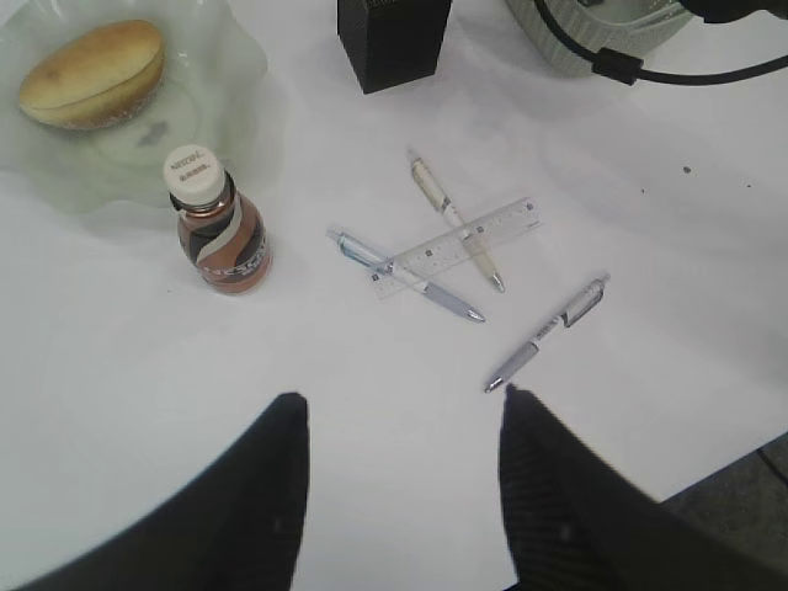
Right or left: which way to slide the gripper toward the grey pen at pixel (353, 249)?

left

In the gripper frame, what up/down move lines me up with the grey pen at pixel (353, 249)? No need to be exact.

down: 0.09 m

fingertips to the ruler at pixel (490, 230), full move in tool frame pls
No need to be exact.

right: 0.08 m / down: 0.08 m / forward: 0.40 m

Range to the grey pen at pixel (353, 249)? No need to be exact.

0.51 m

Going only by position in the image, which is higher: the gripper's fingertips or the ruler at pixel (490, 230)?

the ruler at pixel (490, 230)

